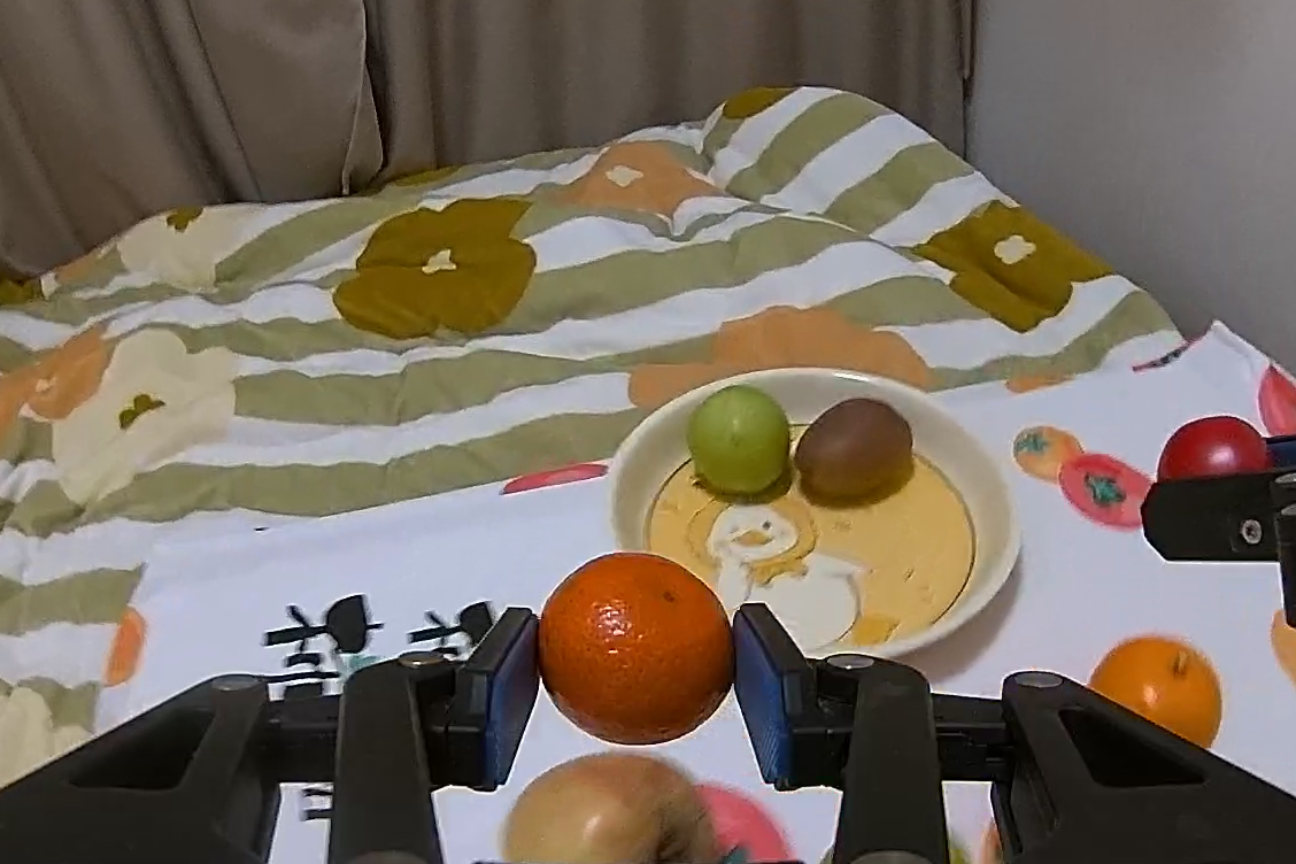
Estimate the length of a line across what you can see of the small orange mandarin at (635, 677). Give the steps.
Real size ≈ 3.4 cm
Edges: (635, 552), (635, 746)
Size in pixels = 746 - 552 = 194 px
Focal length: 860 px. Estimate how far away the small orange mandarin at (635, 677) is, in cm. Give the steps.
Distance from the camera = focal length × real size / size in pixels = 860 × 3.4 / 194 = 15.1 cm
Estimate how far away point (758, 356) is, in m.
0.843
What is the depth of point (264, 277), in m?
1.111
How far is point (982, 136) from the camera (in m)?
1.407
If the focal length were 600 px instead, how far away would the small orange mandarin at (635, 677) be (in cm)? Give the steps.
Distance from the camera = focal length × real size / size in pixels = 600 × 3.4 / 194 = 10.5 cm
